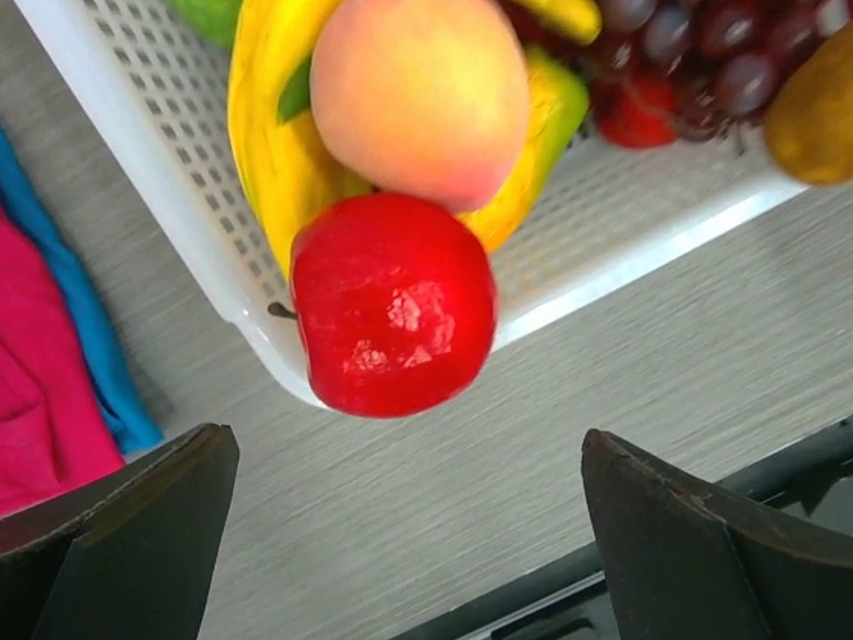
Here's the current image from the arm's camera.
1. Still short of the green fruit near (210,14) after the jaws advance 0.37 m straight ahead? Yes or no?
No.
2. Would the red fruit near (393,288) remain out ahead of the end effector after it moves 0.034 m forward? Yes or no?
Yes.
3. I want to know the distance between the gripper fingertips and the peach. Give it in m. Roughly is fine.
0.10 m.
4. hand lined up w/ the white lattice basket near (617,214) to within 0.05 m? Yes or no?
No.
